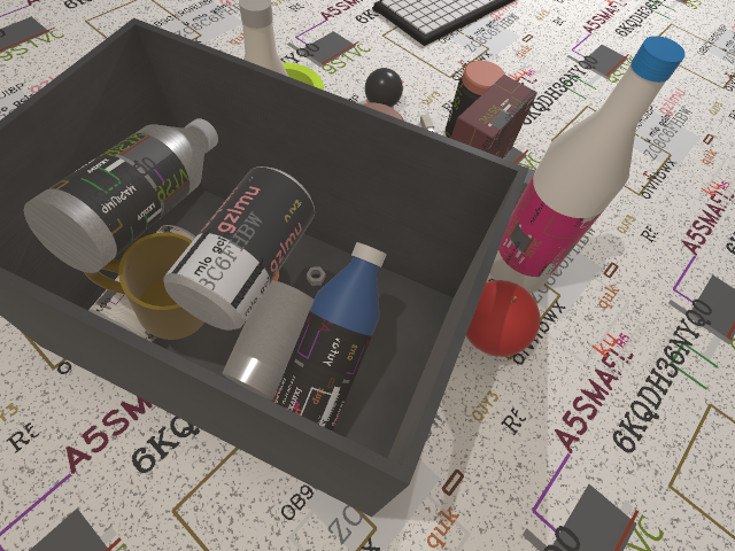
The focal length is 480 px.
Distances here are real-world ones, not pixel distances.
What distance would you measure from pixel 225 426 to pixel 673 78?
0.910 m

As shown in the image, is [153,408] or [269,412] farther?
[153,408]

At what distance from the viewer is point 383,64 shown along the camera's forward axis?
787 millimetres

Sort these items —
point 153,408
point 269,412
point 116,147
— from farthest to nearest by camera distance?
point 153,408, point 116,147, point 269,412

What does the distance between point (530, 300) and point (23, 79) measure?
2.496 feet

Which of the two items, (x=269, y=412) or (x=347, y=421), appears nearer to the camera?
(x=269, y=412)

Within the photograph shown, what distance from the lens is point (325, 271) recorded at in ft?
1.889

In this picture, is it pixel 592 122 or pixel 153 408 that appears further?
pixel 153 408

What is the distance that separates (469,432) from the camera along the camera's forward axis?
49.7 centimetres

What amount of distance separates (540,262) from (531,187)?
9.0 centimetres

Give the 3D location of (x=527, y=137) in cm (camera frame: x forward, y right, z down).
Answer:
(72.9, 24.2, -20.9)

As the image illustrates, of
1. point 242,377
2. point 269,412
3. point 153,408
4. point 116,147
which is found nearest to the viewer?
point 269,412

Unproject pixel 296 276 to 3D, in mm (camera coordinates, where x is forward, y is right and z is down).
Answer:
(569, -83, 1)

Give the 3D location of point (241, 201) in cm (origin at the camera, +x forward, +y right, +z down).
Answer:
(36.8, -9.6, -5.6)

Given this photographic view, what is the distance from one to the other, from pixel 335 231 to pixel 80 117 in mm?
272

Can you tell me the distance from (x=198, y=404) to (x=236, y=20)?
2.309 ft

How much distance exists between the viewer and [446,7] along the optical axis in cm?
85.7

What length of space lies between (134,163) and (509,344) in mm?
380

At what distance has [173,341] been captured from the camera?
51.6 cm

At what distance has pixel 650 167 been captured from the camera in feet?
2.359

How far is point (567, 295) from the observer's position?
1.940ft

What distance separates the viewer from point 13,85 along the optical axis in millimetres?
692

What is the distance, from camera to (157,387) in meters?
0.375
